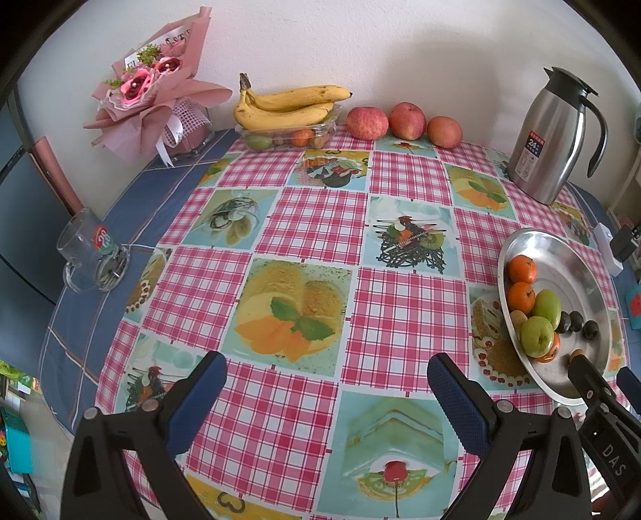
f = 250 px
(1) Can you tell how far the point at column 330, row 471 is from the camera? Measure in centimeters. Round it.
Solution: Around 16 cm.
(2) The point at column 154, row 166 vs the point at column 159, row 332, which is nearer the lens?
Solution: The point at column 159, row 332.
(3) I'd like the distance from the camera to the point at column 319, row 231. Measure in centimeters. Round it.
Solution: Around 30 cm.
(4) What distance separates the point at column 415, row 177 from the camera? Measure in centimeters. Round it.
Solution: Around 34 cm.
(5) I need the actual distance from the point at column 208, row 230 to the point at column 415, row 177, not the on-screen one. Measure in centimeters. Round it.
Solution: Around 32 cm.
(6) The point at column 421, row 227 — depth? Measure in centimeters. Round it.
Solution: Around 29 cm.
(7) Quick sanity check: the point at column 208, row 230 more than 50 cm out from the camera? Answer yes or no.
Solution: No.
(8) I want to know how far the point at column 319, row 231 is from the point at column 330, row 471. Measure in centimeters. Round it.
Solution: Around 26 cm.
